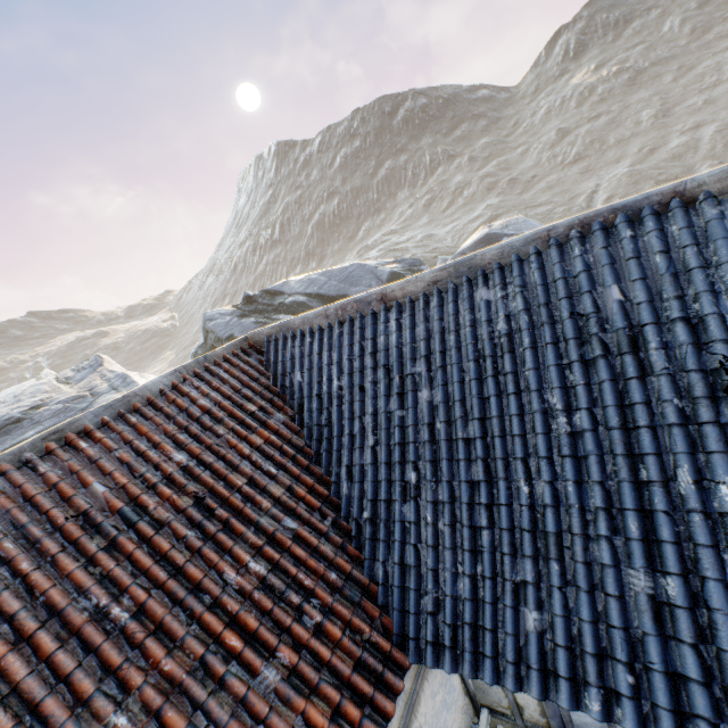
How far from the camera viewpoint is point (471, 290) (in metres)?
4.03

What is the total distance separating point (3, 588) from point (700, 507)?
5.22m

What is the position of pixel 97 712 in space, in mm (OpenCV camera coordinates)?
(-1858, 2428, 2535)

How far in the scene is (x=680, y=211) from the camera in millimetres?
3004

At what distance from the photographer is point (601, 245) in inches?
129

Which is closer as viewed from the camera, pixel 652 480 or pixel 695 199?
pixel 652 480

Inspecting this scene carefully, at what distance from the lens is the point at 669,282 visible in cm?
292

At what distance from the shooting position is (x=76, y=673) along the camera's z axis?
8.62 ft

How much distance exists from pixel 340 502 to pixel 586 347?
3.11 m

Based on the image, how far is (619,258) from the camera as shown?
10.6 feet

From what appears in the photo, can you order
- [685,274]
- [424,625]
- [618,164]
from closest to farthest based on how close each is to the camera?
1. [685,274]
2. [424,625]
3. [618,164]

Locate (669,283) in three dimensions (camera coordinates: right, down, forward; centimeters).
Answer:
(245, -64, 292)

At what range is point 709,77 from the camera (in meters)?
49.0

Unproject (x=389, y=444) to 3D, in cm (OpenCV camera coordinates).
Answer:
(29, 92, 418)

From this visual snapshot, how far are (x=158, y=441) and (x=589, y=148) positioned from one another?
65.0 meters

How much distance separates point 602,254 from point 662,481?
6.37 ft

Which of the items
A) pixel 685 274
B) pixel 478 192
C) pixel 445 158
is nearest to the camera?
pixel 685 274

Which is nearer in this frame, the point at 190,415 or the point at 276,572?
the point at 276,572

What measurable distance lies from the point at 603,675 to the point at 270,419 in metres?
4.18

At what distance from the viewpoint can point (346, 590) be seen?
3.64 metres

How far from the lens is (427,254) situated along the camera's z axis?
41844 millimetres

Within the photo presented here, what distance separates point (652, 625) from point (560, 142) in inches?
2809

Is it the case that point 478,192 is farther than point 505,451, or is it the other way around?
point 478,192
